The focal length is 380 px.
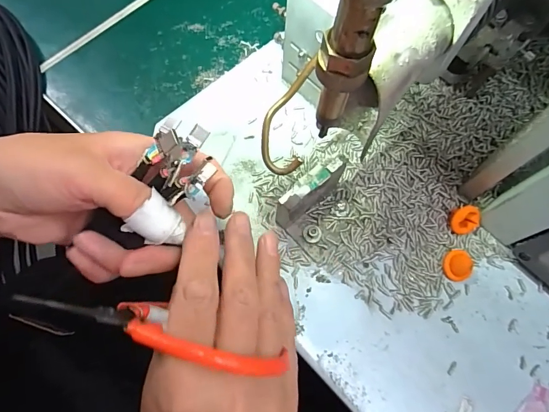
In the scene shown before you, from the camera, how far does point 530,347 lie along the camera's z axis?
238mm

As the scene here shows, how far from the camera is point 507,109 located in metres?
0.295

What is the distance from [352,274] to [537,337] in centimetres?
12.2

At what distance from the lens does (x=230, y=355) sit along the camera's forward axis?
155 millimetres

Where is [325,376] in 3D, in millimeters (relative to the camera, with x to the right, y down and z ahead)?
(30, 102, 227)

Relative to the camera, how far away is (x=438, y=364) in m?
0.232

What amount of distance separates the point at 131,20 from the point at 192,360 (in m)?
0.307

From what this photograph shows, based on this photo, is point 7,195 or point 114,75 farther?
point 114,75

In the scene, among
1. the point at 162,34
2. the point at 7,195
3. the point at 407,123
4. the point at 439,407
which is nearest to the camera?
the point at 7,195

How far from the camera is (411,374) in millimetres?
230

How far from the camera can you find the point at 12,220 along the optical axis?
0.618 feet

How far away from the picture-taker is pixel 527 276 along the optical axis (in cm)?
25.4

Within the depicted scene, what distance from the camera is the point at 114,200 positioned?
17.4 centimetres

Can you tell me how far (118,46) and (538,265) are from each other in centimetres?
36.0

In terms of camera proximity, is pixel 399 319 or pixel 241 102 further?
pixel 241 102

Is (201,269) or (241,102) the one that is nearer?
(201,269)

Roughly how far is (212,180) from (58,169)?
76 mm

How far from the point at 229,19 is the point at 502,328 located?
322 millimetres

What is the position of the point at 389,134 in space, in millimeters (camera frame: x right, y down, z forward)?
(86, -53, 285)

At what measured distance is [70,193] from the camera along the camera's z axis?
17.2 cm

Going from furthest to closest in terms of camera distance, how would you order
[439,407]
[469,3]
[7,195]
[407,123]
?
[407,123] → [439,407] → [7,195] → [469,3]

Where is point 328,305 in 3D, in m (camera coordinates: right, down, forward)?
(0.034, 0.063, 0.241)

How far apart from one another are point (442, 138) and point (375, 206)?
7.9cm
